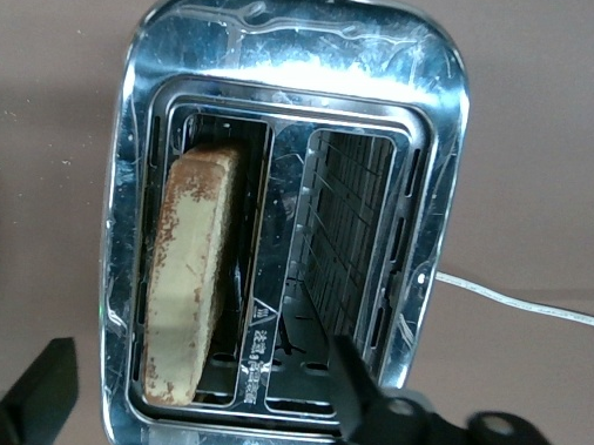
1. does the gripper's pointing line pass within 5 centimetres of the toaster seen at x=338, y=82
no
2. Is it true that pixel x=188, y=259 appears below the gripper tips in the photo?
No.
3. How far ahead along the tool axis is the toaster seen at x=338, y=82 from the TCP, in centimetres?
Estimated 3.0 centimetres.
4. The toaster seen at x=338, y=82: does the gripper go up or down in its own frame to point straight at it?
Move up.
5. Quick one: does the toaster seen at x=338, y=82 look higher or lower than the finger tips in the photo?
The toaster seen at x=338, y=82 is higher in the photo.
